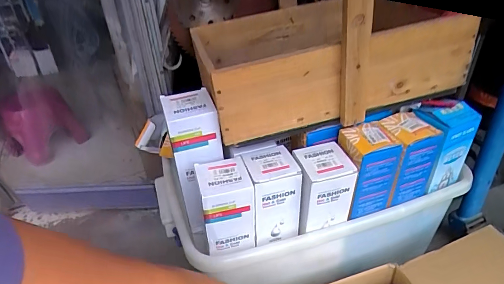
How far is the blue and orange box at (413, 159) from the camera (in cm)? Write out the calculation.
Edge pixels: (404, 112), (404, 202)
Real size ≈ 15.8 cm
Size in pixels = 202 - 112 = 90 px
Focal length ≈ 360 px
Depth = focal length · real size / size in pixels = 360 · 15.8 / 90 = 63.2 cm
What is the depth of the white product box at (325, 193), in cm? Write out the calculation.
Edge pixels: (325, 143), (325, 227)
Real size ≈ 14.0 cm
Size in pixels = 227 - 143 = 84 px
Depth = focal length · real size / size in pixels = 360 · 14.0 / 84 = 60.0 cm
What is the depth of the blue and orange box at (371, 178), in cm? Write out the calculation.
Edge pixels: (368, 122), (368, 214)
Real size ≈ 15.7 cm
Size in pixels = 214 - 122 = 92 px
Depth = focal length · real size / size in pixels = 360 · 15.7 / 92 = 61.4 cm
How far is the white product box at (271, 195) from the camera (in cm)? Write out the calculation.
Edge pixels: (268, 147), (284, 239)
Real size ≈ 15.6 cm
Size in pixels = √((284 - 268)² + (239 - 147)²) = 93 px
Depth = focal length · real size / size in pixels = 360 · 15.6 / 93 = 60.4 cm
